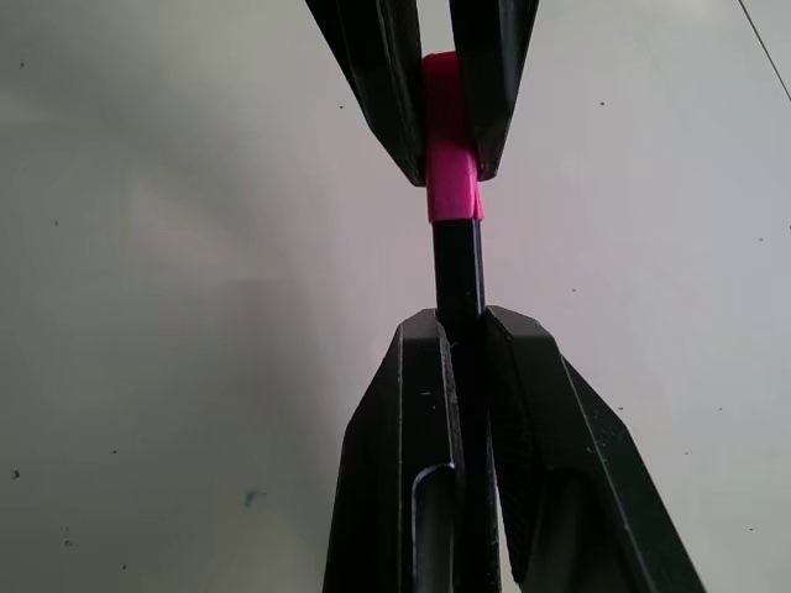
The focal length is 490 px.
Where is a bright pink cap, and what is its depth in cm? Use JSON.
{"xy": [451, 167], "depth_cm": 9.2}
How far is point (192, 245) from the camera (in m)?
0.137
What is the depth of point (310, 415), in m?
0.124
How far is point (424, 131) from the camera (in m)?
0.092
